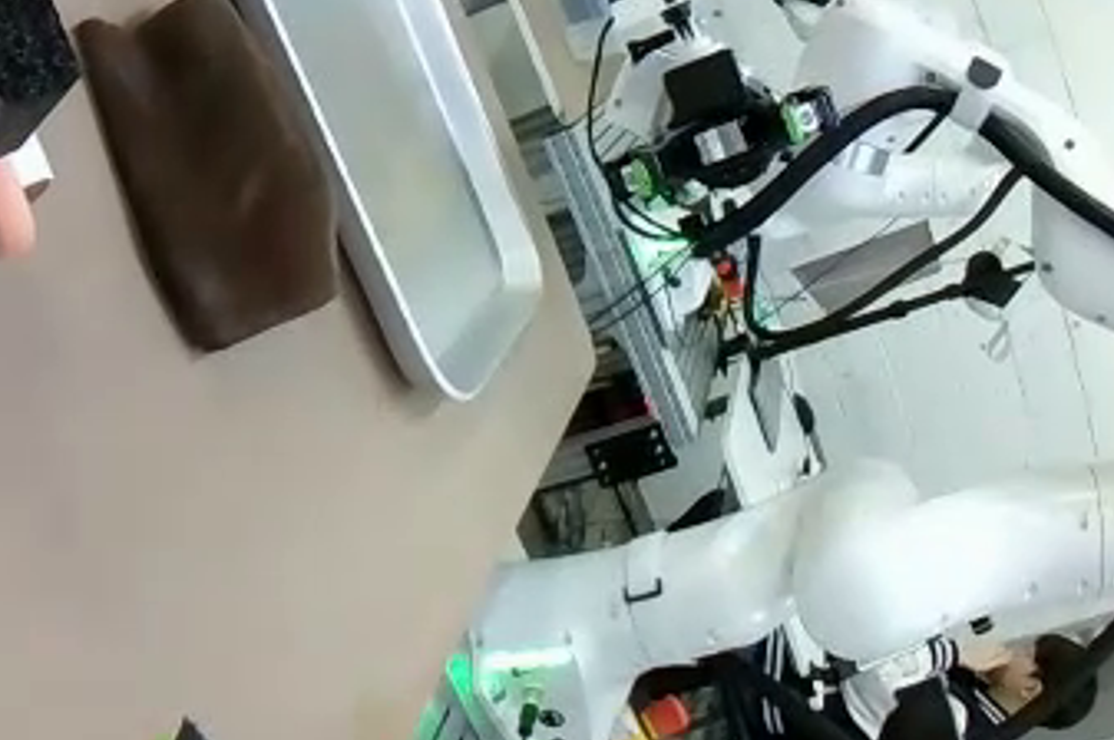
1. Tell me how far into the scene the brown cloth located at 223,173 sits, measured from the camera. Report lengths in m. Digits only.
0.557
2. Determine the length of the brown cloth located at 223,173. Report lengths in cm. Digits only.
16.0
